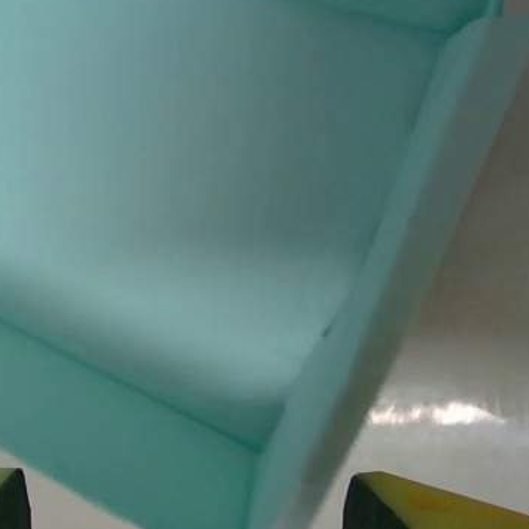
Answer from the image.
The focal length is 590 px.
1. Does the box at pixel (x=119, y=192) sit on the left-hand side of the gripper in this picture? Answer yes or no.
Yes.
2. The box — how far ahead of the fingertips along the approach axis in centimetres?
Roughly 6.7 cm.
